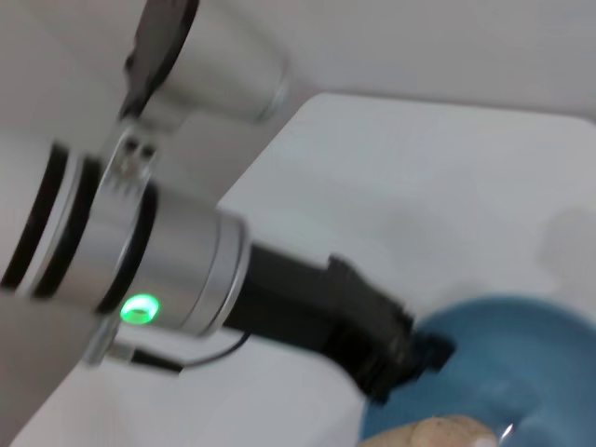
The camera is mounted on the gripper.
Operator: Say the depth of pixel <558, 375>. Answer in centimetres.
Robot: 36.2 cm
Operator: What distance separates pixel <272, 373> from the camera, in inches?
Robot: 19.4 in
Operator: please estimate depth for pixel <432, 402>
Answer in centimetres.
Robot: 39.5 cm
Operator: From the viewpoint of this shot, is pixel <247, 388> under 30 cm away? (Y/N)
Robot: N
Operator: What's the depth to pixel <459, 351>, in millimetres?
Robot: 405 mm
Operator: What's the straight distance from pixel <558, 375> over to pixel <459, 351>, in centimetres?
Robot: 6.7 cm
